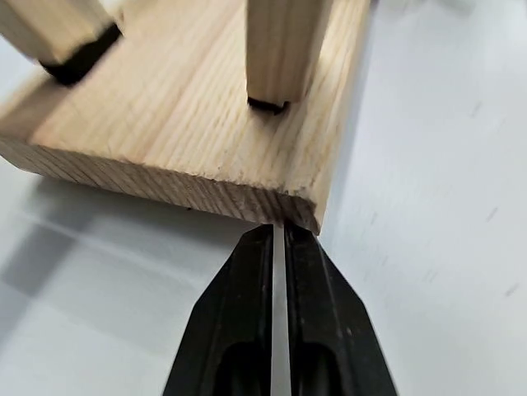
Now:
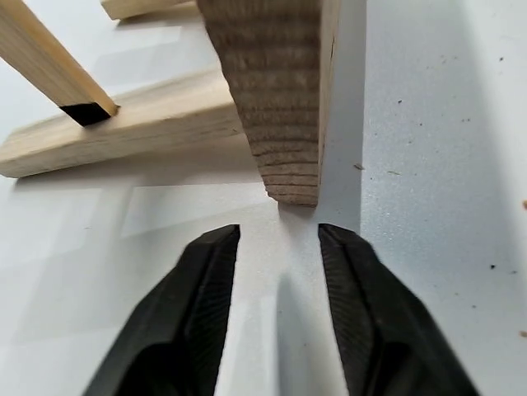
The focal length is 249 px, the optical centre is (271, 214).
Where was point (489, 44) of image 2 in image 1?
[477, 206]
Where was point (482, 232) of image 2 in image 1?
out of view
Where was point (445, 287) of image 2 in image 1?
out of view
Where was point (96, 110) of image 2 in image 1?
moved
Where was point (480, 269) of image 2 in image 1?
out of view
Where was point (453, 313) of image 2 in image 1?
out of view
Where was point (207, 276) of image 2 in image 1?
on the gripper
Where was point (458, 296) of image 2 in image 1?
out of view
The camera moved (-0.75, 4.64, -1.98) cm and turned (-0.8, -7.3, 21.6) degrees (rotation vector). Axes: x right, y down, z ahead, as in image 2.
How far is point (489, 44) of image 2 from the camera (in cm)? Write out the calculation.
Match in image 1: (477, 206)
Lens distortion: small
Corrected for the turn = (477, 206) rotated by (0.8, 7.3, -21.6) degrees = (516, 110)
Disparity in y = 110 − 44 = 66 px
Pixels from centre = 110 − 214 = -104 px
Depth = (focal length × move down − pixels from centre × move ahead) / disparity = (249 × 4.64 − (-104) × (-1.98)) / 66 = (1155.36 − 205.92) / 66 = 949.44 / 66 = 14.4 cm
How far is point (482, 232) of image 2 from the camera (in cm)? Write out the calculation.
Match in image 1: out of view, so can't triangulate
Depth ≈ 9.8 cm
